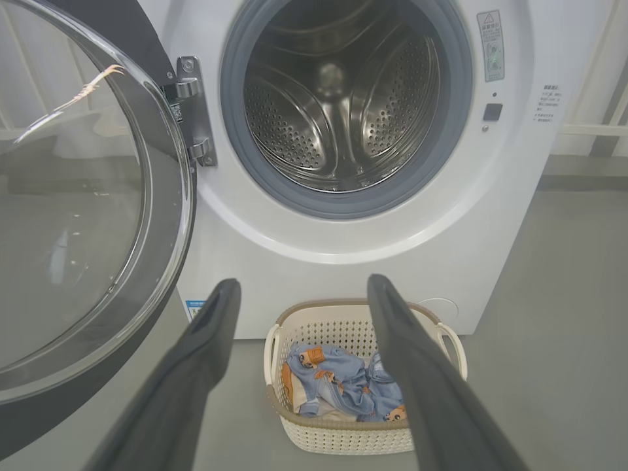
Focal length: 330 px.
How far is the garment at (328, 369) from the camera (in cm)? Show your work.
Physical span ~ 8.7 cm
Endpoints: (328, 345), (330, 404)
Apparent span = sqrt((330 - 328)**2 + (404 - 345)**2) = 59 px
Distance = focal length * physical span / apparent span = 330 * 8.7 / 59 = 48.7 cm
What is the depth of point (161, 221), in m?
0.333
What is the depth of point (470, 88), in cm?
39.9
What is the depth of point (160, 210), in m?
0.330
